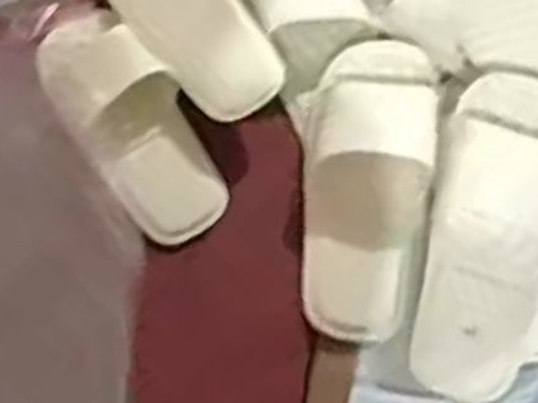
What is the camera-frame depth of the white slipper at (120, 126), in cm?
81.4
